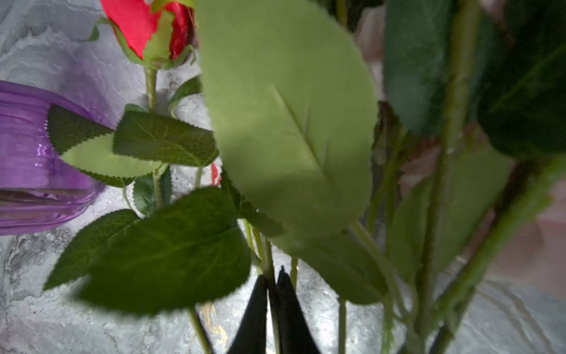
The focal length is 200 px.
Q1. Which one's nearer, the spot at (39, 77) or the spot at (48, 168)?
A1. spot at (48, 168)

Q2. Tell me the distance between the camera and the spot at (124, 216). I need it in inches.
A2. 5.2

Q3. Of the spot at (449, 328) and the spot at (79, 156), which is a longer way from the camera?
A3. spot at (79, 156)

